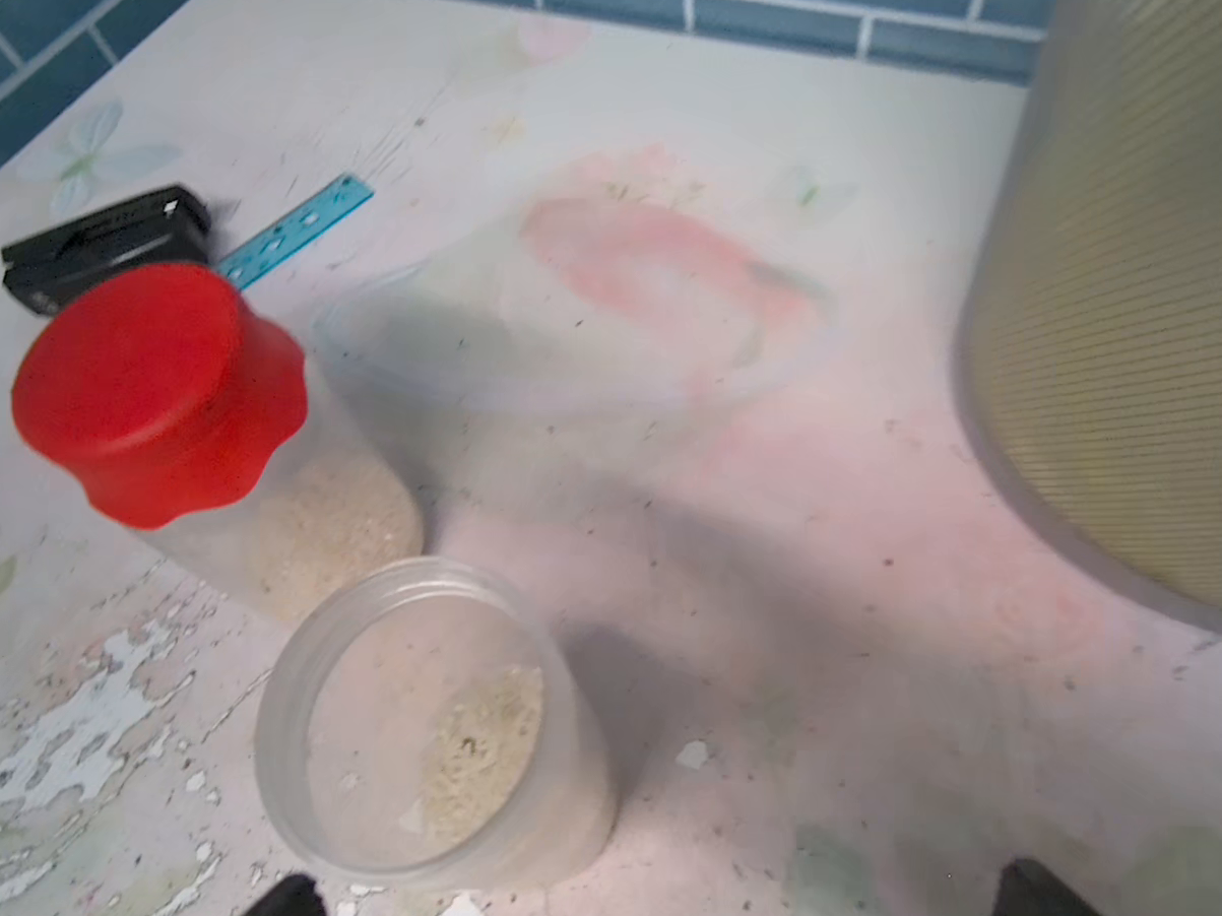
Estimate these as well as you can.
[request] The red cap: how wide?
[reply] approx. 2.8 inches
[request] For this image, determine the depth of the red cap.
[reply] approx. 7.3 inches
